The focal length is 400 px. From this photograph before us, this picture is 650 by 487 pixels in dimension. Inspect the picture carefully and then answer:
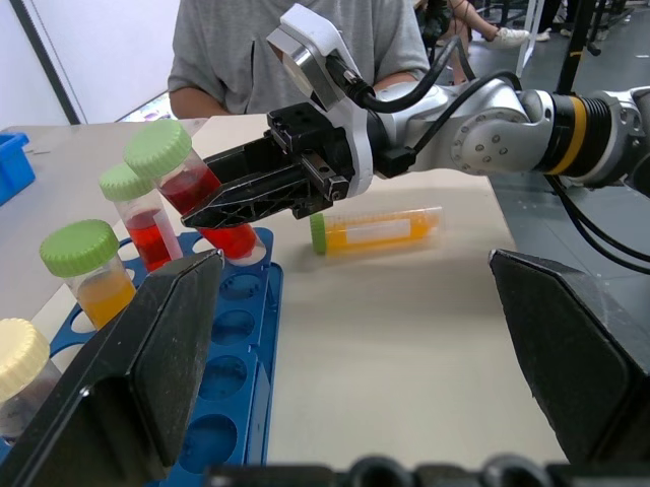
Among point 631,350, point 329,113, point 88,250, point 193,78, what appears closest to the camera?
point 631,350

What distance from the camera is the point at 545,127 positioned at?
26.7cm

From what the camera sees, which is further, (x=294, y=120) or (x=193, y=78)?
(x=193, y=78)

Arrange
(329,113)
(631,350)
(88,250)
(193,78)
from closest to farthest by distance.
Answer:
(631,350) < (88,250) < (329,113) < (193,78)

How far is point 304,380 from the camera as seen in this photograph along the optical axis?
258 millimetres

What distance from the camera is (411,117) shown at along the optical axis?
0.271m

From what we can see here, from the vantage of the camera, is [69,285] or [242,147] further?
[242,147]

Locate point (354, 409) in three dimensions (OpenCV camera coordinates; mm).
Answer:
(18, 98, 238)

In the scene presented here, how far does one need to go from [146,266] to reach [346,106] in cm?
17.8

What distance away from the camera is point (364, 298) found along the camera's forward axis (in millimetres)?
309

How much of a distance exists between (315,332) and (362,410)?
6.8 cm

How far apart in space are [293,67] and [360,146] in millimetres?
59

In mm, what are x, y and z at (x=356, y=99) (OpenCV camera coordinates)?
(17, -78, 215)

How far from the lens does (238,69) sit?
0.847 m

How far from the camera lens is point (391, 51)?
32.15 inches

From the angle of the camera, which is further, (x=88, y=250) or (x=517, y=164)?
(x=517, y=164)

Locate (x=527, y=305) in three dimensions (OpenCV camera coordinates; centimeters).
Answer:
(4.3, 1.3, 8.5)

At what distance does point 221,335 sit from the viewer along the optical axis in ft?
0.811

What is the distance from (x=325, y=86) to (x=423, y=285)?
0.167 m

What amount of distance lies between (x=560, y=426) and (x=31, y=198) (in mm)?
603

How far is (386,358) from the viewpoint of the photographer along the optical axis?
0.867ft

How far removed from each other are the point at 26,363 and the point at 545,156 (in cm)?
31.6

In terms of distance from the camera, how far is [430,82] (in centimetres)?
22.5
